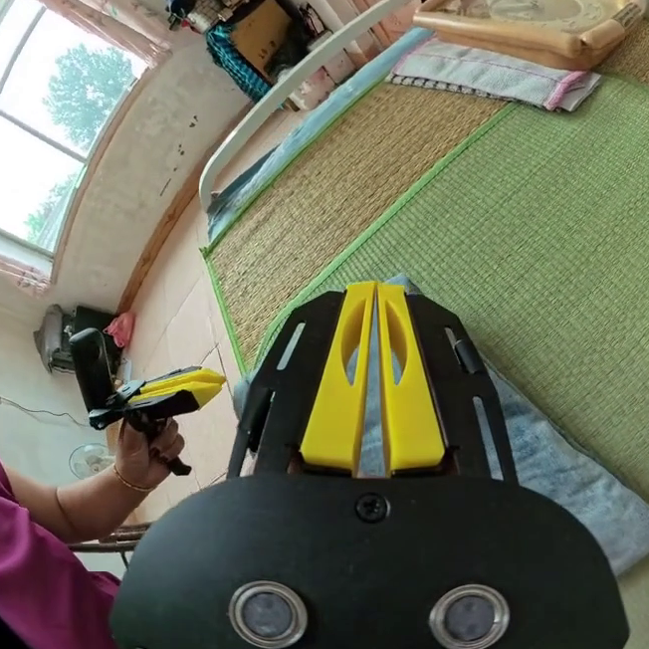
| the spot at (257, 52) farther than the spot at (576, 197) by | 42.4 inches |
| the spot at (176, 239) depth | 102.1 inches |
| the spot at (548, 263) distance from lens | 9.2 inches |
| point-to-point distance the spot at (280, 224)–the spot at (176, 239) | 102.4 inches |
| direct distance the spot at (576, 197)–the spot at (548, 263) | 3.8 inches |
